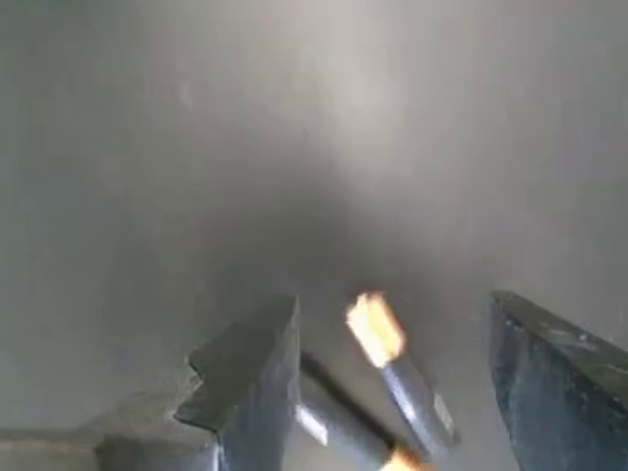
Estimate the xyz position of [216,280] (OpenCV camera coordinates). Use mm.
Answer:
(-25, 12, 150)

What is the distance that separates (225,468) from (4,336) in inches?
4.23

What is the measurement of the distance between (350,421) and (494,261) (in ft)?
0.190

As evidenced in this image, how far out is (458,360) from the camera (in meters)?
0.154

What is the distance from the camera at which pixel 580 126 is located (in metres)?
0.156

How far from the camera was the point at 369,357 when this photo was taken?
0.496 feet

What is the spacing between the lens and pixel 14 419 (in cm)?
14.7

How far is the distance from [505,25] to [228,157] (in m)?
0.085

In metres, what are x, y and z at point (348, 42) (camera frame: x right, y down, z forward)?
(0.010, -0.052, 0.151)

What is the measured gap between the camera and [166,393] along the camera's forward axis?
68 millimetres

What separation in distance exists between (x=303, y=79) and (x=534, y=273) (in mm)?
83

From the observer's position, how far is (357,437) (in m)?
0.145

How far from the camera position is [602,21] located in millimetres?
155

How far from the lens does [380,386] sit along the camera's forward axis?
0.501 feet

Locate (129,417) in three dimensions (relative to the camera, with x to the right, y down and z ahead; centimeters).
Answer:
(-2.0, 2.0, 6.2)

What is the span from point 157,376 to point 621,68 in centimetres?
15.4

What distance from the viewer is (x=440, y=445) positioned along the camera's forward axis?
15.3 centimetres

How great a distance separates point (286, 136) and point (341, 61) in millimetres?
25
